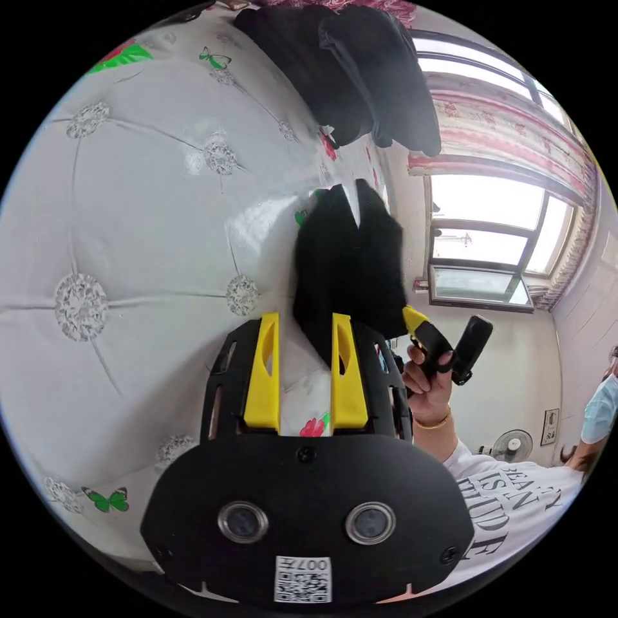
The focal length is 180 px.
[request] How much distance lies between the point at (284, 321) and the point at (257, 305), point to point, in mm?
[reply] Straight line: 45 mm.
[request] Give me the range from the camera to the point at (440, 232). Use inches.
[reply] Looks like 71.9 in.
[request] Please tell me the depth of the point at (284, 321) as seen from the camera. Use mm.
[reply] Estimated at 204 mm.
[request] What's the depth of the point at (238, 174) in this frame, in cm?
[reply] Roughly 12.8 cm from the viewpoint.
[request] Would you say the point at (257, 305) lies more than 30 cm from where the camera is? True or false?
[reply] false
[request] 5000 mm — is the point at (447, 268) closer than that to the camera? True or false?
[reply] true
